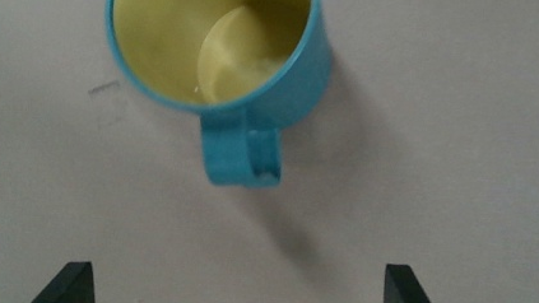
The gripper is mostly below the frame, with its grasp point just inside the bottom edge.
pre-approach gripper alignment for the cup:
left by 0.021m, then up by 0.101m
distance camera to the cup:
0.270m
